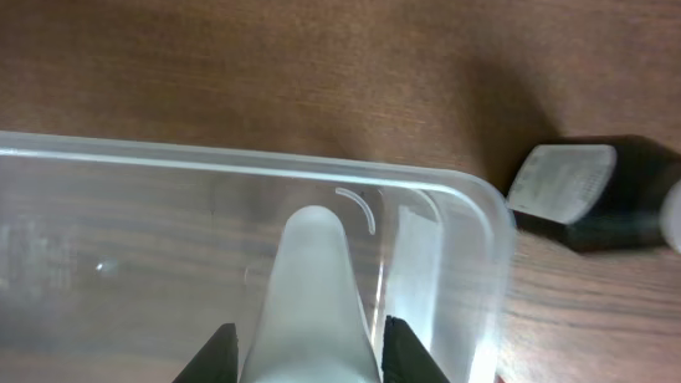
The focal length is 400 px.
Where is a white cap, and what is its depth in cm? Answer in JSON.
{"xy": [677, 204], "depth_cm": 12.2}
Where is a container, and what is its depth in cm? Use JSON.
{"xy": [87, 245], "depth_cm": 21.8}
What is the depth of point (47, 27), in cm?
20.3
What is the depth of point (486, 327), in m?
0.12
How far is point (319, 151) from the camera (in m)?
0.21
